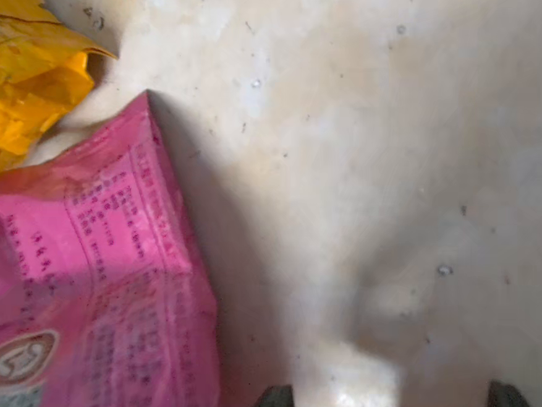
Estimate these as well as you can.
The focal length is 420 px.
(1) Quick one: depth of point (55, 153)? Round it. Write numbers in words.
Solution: Seven inches
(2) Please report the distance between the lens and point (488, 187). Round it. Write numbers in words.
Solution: Three inches
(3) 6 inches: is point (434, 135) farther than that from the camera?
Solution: No
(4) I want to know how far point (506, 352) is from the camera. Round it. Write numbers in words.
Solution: Four inches
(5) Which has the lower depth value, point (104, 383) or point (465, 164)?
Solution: Point (465, 164)
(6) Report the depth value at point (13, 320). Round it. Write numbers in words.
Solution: Five inches
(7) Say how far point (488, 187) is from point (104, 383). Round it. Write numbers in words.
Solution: Four inches
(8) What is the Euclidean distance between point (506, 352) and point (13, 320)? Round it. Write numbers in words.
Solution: Five inches
